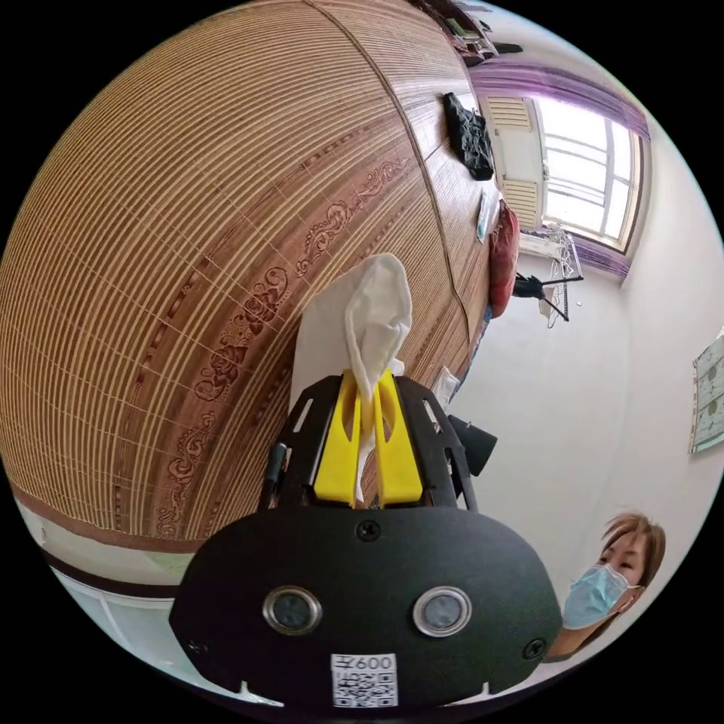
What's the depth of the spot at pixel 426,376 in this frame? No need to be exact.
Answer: The depth is 81 cm.
